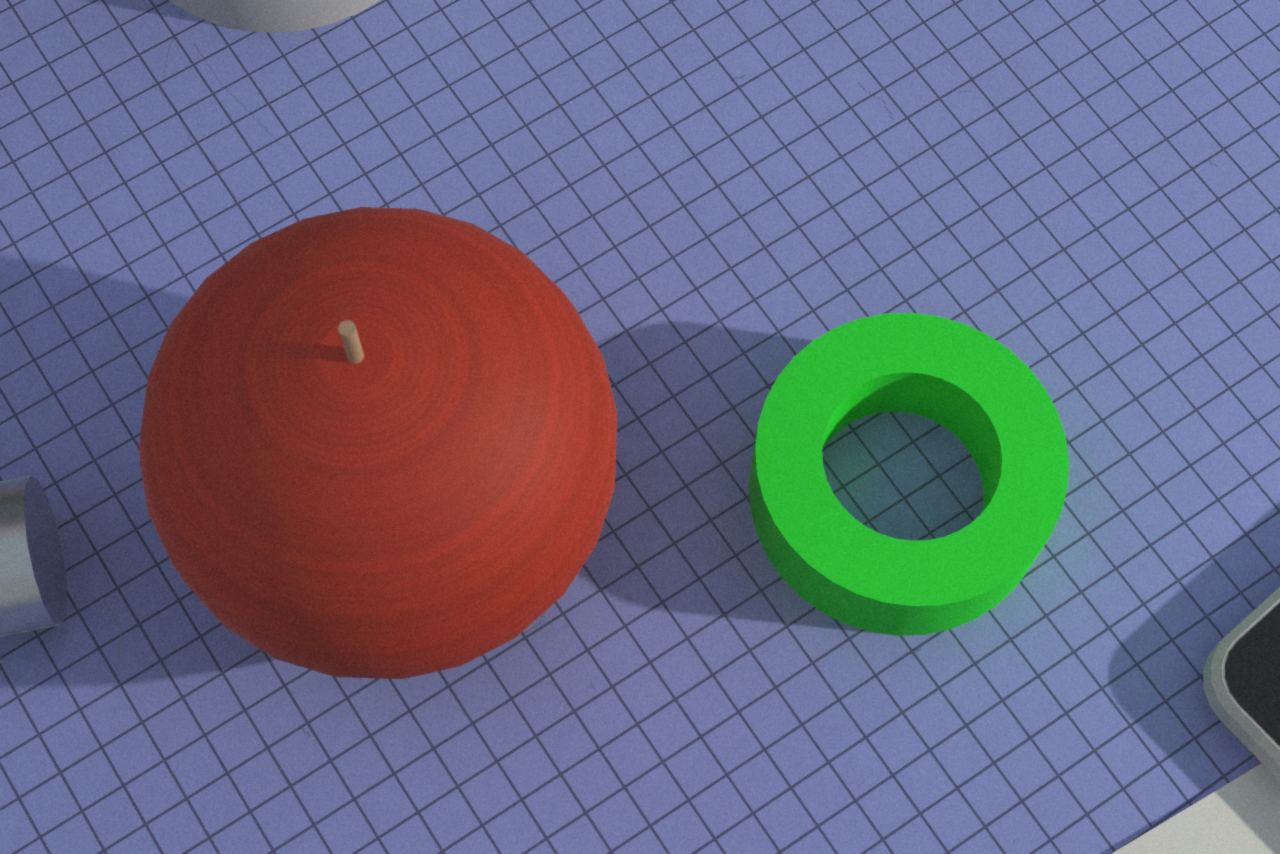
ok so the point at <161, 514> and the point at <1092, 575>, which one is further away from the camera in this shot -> The point at <1092, 575>.
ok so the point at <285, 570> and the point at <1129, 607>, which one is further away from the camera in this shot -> The point at <1129, 607>.
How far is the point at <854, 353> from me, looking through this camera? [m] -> 0.358 m.
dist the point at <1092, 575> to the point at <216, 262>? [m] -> 0.177 m.
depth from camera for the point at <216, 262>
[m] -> 0.385 m.
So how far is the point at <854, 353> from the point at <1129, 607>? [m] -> 0.069 m.
